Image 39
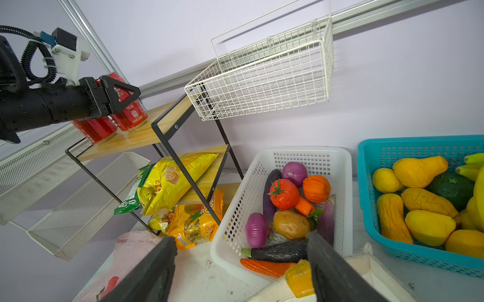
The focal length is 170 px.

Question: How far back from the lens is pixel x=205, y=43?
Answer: Close to 45.7 cm.

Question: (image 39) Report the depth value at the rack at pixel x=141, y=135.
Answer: 34.2 cm, roughly.

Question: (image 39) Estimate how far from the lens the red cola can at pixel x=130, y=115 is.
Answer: I'd say 37.9 cm.

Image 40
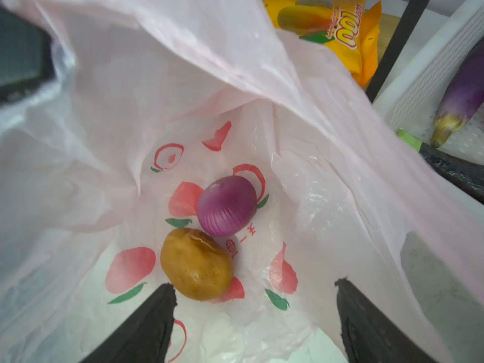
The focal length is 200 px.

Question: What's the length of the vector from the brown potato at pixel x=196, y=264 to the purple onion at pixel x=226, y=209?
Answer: Just about 6.4 cm.

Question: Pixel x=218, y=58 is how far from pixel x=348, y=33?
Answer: It comes to 25.2 cm.

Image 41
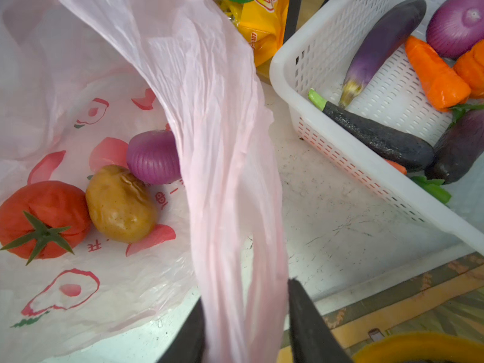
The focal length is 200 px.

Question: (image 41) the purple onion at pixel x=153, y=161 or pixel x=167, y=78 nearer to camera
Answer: Pixel x=167, y=78, by the look of it.

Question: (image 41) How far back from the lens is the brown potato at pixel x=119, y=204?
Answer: I'd estimate 22.5 cm.

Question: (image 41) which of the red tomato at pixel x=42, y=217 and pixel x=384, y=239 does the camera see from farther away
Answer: Pixel x=384, y=239, I'd say.

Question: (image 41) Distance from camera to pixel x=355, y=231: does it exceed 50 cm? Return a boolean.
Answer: False

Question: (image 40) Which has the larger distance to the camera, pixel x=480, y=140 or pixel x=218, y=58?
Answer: Pixel x=480, y=140 is further away.

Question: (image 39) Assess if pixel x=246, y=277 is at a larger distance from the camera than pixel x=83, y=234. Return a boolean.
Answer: False

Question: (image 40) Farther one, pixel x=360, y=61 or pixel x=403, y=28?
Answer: Pixel x=360, y=61 is farther.

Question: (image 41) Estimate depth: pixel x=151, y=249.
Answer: The depth is 25.7 cm.

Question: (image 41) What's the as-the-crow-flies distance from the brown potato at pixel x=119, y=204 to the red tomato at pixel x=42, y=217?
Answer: I get 6.7 cm.

